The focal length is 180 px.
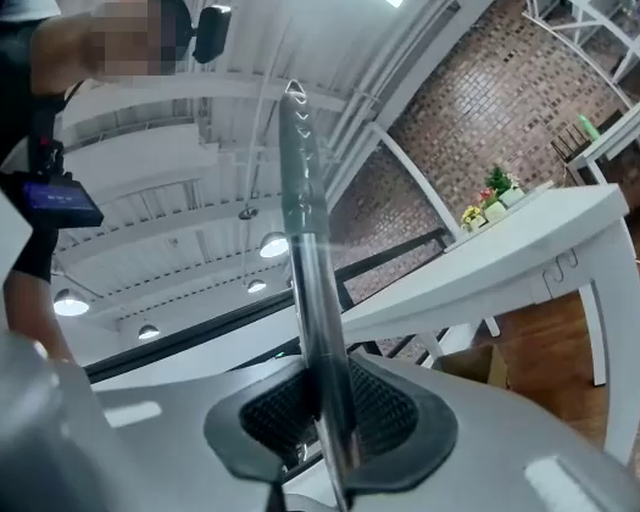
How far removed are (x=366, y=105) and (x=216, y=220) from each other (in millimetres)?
2473

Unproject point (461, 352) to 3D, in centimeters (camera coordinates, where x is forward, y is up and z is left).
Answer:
(61.5, -42.7, -62.3)

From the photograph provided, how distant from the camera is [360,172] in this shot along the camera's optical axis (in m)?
2.356

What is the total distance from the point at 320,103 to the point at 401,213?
149.5cm

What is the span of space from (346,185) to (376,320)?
2602mm

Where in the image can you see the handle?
[306,263]

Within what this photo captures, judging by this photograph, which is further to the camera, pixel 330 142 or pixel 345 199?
pixel 345 199

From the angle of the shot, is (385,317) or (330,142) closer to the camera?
(385,317)

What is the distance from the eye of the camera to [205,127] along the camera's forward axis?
4.952 ft

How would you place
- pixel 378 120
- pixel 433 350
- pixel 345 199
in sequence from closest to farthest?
pixel 433 350
pixel 378 120
pixel 345 199

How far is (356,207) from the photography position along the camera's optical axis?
2.585 meters

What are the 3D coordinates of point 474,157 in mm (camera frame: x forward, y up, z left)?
(1212, 904, -1344)

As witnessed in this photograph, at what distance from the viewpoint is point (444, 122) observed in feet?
4.341

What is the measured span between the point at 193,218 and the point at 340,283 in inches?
101.70

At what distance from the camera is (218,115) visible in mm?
1477

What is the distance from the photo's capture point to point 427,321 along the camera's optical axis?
220mm

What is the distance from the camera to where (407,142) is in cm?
169.8

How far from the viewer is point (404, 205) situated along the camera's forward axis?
1.953 m
